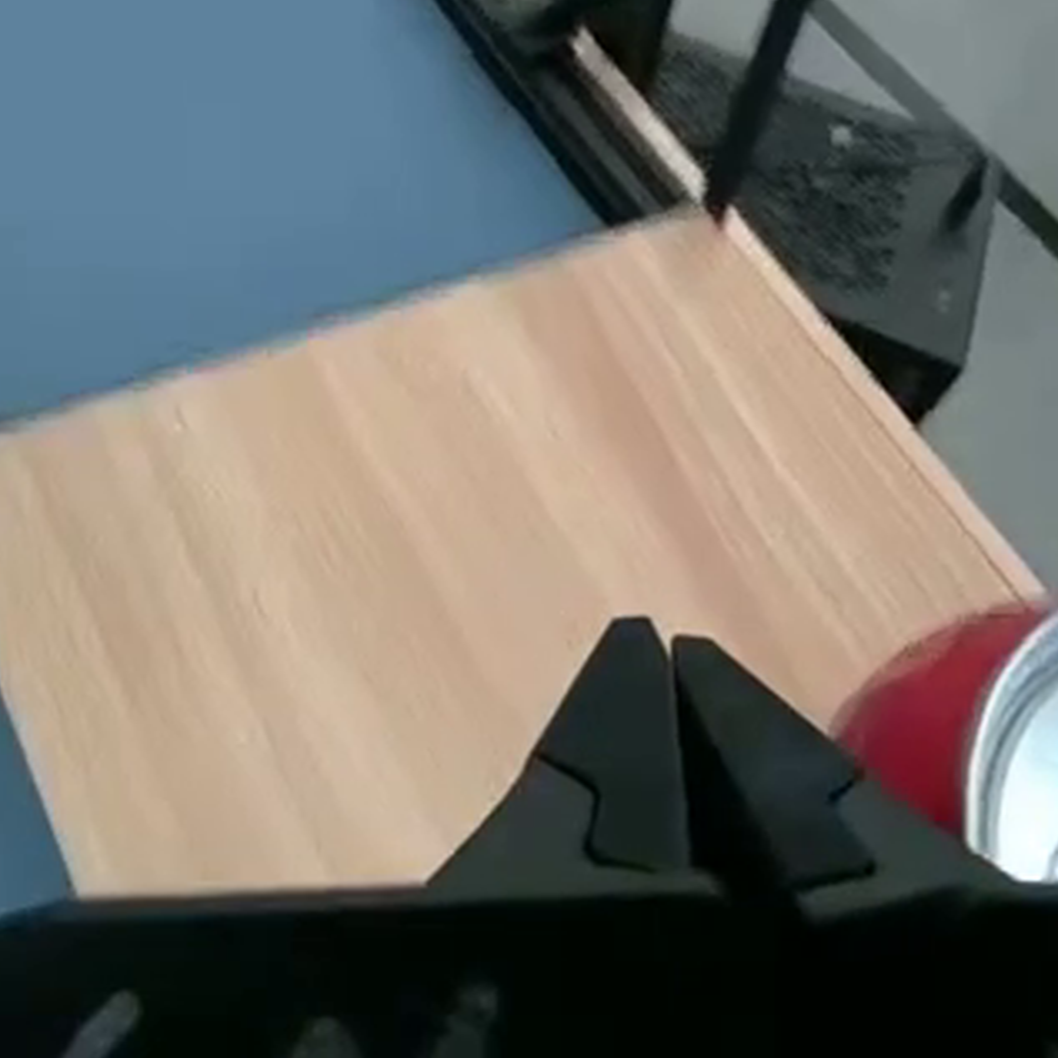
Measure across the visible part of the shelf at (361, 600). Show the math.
True size ≈ 19.8 cm
Endpoints: (16, 722), (897, 411)
Apparent size = √((897 - 16)² + (722 - 411)²) = 934 px
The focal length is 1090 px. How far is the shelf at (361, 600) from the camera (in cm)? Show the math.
Depth = focal length · true size / apparent size = 1090 · 19.8 / 934 = 23.1 cm
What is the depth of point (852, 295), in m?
0.737
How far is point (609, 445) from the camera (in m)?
0.240
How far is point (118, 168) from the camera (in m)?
0.318
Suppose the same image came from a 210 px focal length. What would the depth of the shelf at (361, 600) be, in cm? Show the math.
Depth = focal length · true size / apparent size = 210 · 19.8 / 934 = 4.5 cm
